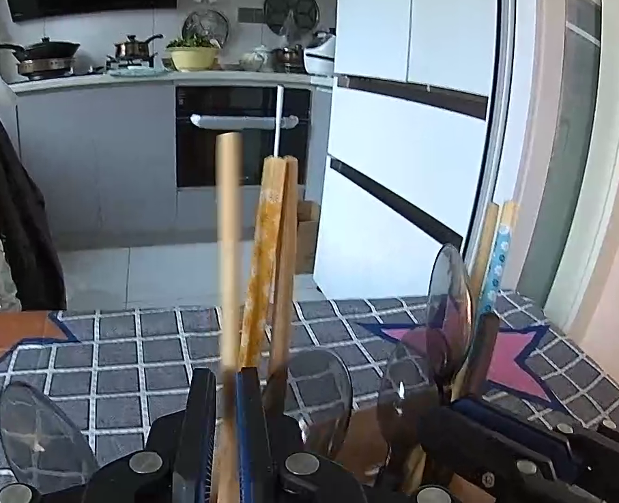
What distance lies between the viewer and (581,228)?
0.551 meters

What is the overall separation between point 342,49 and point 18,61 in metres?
1.440

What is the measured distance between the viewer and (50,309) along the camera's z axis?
0.620 metres

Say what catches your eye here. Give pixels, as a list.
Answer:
- chopstick [228,242]

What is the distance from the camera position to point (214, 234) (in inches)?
75.42

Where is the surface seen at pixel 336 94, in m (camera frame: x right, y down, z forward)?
(0.106, -0.521, 1.342)

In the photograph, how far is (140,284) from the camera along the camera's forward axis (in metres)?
1.532

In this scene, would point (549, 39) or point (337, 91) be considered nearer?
point (549, 39)

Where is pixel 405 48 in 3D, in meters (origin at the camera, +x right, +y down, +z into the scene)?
(0.255, -0.493, 0.937)

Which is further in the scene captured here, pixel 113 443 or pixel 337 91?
pixel 337 91

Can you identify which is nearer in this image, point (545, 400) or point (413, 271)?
point (545, 400)

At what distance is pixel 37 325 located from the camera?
36.8 cm

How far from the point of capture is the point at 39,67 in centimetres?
147.0

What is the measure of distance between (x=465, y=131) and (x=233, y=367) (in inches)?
31.55

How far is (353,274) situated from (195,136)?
0.915 m

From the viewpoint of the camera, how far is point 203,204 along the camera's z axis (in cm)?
184.0

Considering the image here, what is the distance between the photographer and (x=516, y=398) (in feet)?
1.190

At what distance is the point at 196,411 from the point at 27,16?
2.320 m
